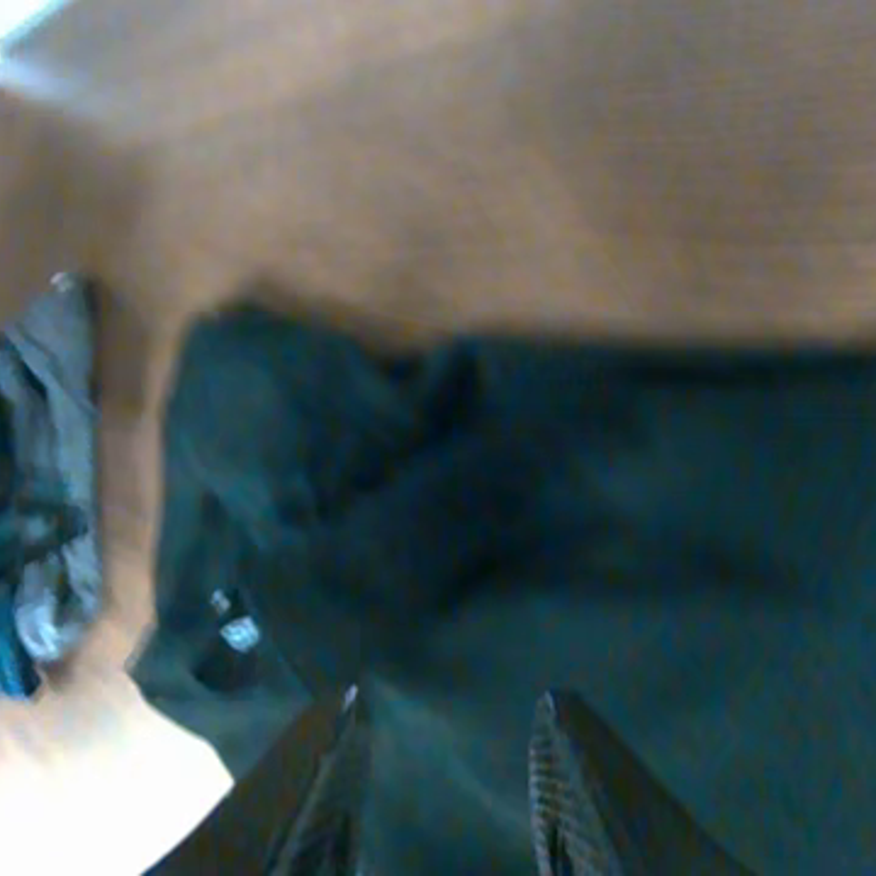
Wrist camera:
Sideways distance, fingertips to the black garment at (x=492, y=521) in inches?
=> 0.6 in to the right
Quick check: fingertips to the black garment at (x=492, y=521), along the approach axis, how far?
[A] 14.5 in
[B] 31.3 in
[C] 6.7 in
=> [C] 6.7 in
